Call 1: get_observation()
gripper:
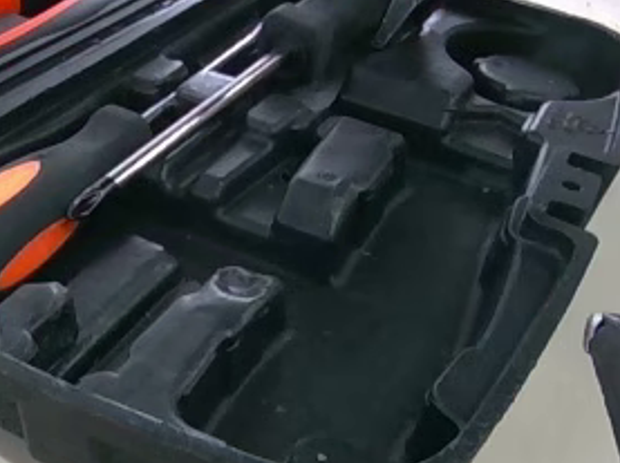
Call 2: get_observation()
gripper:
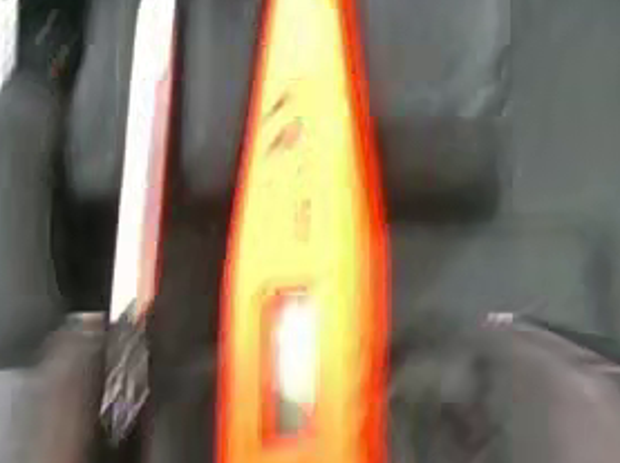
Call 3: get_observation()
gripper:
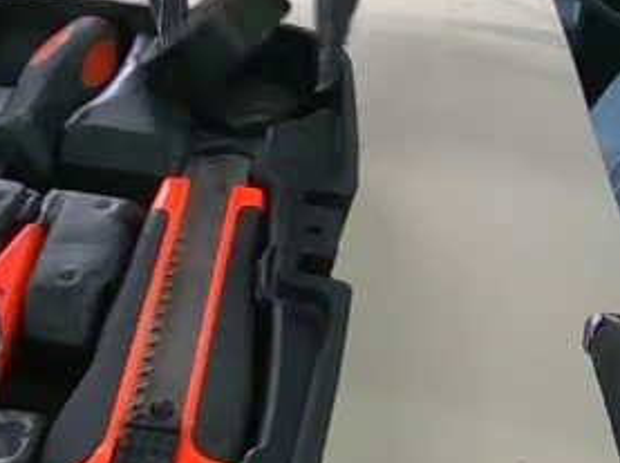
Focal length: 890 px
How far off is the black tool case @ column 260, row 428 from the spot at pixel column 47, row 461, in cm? 4
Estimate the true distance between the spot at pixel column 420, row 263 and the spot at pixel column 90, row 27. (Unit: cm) 13
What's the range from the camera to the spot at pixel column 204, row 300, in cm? 20
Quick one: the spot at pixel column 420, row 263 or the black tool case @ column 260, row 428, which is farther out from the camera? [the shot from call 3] spot at pixel column 420, row 263
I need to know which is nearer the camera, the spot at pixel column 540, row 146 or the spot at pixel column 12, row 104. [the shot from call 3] spot at pixel column 12, row 104
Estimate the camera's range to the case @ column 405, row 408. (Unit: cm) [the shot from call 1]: 18
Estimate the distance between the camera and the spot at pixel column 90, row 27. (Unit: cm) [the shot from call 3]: 29
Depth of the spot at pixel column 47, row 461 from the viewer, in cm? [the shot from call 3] 16
